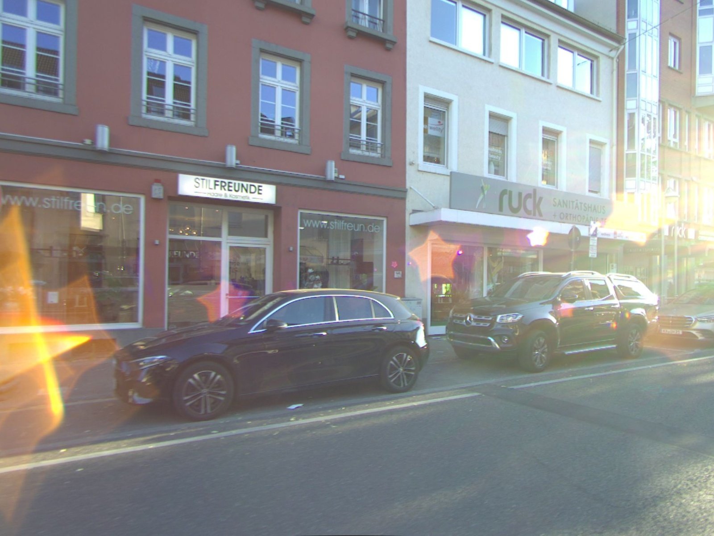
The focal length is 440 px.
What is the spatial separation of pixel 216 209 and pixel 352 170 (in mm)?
3491

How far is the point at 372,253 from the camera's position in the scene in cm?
1177

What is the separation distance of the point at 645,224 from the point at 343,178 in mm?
12785

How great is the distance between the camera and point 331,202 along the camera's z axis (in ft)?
34.7

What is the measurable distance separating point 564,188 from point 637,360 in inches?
316

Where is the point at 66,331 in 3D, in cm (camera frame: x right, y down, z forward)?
(-523, 109, 785)

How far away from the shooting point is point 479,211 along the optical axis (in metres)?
11.2

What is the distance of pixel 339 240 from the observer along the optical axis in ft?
38.6

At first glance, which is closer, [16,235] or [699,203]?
[16,235]

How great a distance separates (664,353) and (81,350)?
11672 millimetres

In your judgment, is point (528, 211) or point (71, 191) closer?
point (71, 191)

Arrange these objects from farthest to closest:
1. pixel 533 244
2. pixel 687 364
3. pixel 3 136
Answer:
pixel 533 244
pixel 687 364
pixel 3 136

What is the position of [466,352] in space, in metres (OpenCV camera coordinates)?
(2.28, 1.68, 9.17)

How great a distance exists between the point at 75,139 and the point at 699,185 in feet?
78.4

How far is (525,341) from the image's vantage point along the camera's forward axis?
768 centimetres

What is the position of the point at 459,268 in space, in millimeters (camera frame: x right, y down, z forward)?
(3017, 22, 12950)

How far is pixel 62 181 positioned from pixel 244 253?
15.4m

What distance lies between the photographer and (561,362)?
332 inches

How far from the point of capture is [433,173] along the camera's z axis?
1215 cm

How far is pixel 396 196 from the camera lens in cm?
1154

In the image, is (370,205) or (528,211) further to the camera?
(528,211)

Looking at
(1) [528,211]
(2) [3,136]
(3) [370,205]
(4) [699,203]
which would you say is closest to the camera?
(2) [3,136]

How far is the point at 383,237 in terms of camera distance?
11356 millimetres
